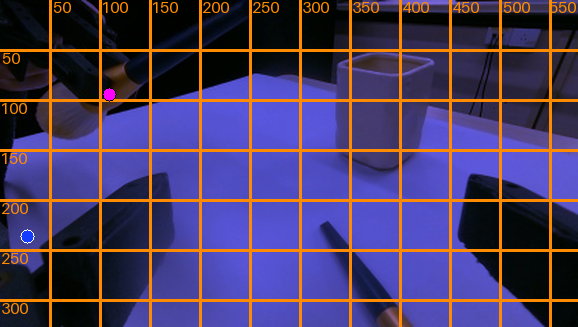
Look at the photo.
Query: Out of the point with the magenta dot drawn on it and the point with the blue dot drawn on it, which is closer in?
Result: The point with the magenta dot drawn on it
